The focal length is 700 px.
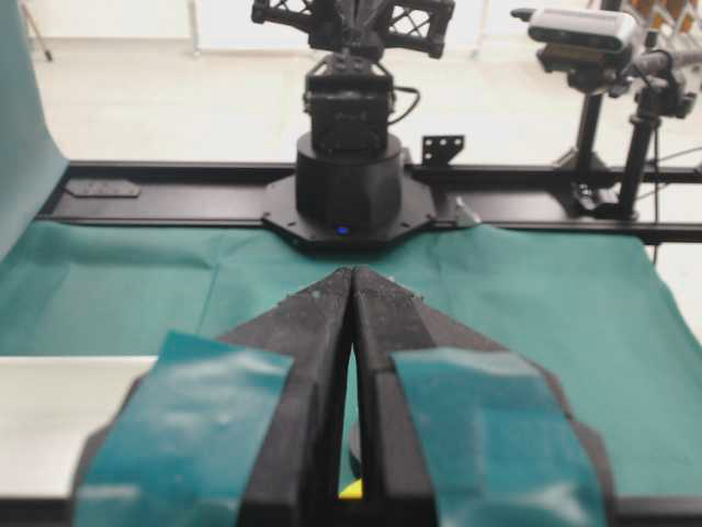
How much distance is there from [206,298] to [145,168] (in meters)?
0.33

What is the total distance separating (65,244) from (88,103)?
106.86 inches

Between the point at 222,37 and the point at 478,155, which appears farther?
the point at 222,37

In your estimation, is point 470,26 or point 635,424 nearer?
point 635,424

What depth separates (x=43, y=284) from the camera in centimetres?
72.2

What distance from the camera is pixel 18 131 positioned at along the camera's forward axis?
824 mm

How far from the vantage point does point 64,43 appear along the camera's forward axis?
166.28 inches

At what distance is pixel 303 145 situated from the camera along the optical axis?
80.1 cm

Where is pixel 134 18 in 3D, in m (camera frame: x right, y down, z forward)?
(-1.189, -1.393, 4.035)

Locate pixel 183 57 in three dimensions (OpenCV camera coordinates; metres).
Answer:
(-0.888, -1.144, 3.971)

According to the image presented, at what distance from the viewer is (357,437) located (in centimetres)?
49.4

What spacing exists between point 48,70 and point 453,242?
11.520ft

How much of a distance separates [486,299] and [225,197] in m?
0.38

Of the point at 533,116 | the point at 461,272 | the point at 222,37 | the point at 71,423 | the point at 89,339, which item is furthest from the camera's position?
the point at 222,37

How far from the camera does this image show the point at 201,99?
3.32m

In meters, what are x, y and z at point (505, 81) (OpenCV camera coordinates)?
(0.857, -0.918, 3.620)

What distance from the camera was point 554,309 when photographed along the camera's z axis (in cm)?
68.5

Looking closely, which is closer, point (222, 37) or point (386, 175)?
point (386, 175)

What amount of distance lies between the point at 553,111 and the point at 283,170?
2.57 m

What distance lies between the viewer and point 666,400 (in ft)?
1.89

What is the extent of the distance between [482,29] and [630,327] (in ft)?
12.57

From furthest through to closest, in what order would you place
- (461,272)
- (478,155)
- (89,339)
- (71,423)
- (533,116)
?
(533,116) > (478,155) > (461,272) > (89,339) > (71,423)

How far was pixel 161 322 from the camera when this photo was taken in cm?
66.6
